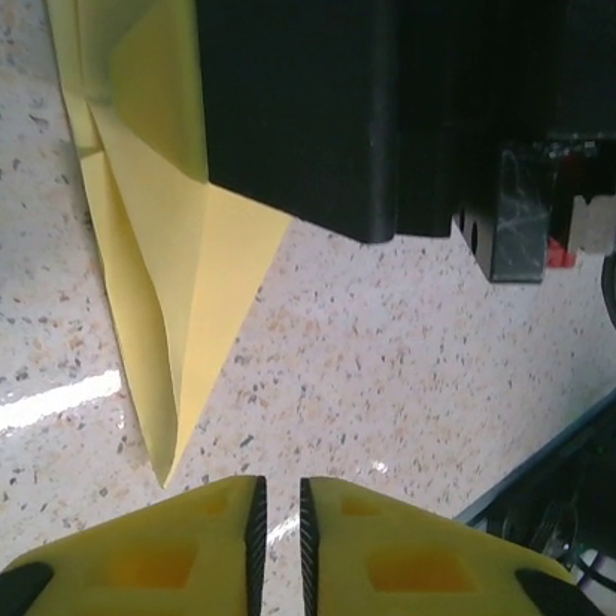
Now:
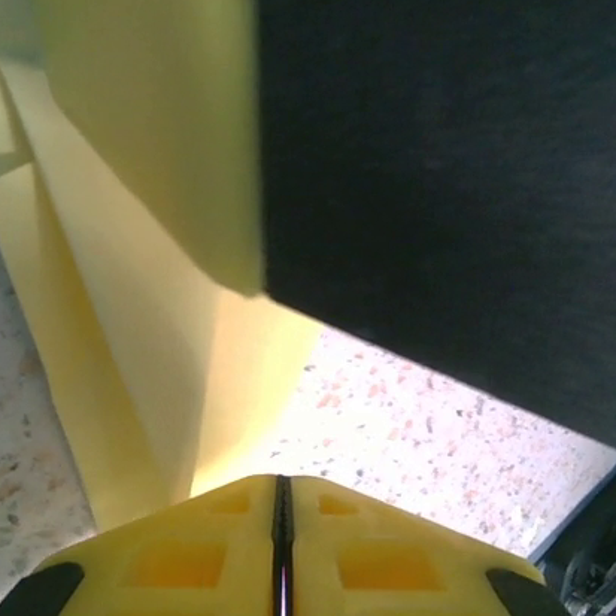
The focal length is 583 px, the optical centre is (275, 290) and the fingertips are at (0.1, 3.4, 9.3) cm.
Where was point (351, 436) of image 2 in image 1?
[294, 356]
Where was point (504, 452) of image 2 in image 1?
[429, 402]
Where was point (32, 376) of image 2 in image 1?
[92, 274]
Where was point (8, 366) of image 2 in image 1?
[80, 265]
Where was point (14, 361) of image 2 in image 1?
[83, 263]
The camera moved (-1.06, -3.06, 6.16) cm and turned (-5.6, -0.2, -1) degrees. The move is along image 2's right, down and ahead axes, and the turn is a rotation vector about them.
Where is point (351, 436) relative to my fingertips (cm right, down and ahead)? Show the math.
In image 1: (294, 356)
Lens distortion: small
Without the rotation = (294, 356) rotated by (5.6, 0.2, 1) degrees = (295, 299)
Shift in y = 299 - 436 = -137 px
Pixels from centre = 299 - 290 = 9 px
Depth = (focal length * move down - pixels from centre * move ahead) / shift = (583 * (-3.06) - 9 * 6.16) / (-137) = (-1783.98 - 55.44) / (-137) = -1839.42 / (-137) = 13.4 cm
Right of the camera = (x - centre x) * depth / focal length = (351 - 275) * 13.4 / 583 = 1.7 cm
Down from the camera = (y - centre y) * depth / focal length = (436 - 290) * 13.4 / 583 = 3.4 cm
From the fingertips = (right, down, depth) - fingertips = (1.7, 3.4, 13.4) - (0.1, 3.4, 9.3) = (1.6, 0.0, 4.1) cm
Is that point where the fingertips would close? no
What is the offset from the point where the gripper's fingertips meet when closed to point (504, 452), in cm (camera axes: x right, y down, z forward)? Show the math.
In image 1: (429, 402)
Lens distortion: small
Without the rotation = (429, 402) rotated by (5.6, 0.2, 1) degrees = (428, 347)
Shift in y = 347 - 452 = -105 px
Pixels from centre = 347 - 290 = 57 px
Depth = (focal length * move down - pixels from centre * move ahead) / shift = (583 * (-3.06) - 57 * 6.16) / (-105) = (-1783.98 - 351.12) / (-105) = -2135.1 / (-105) = 20.3 cm
Right of the camera = (x - centre x) * depth / focal length = (504 - 275) * 20.3 / 583 = 8.0 cm
Down from the camera = (y - centre y) * depth / focal length = (452 - 290) * 20.3 / 583 = 5.6 cm
From the fingertips = (right, down, depth) - fingertips = (8.0, 5.6, 20.3) - (0.1, 3.4, 9.3) = (7.9, 2.2, 11.0) cm
Is that point where the fingertips would close? no
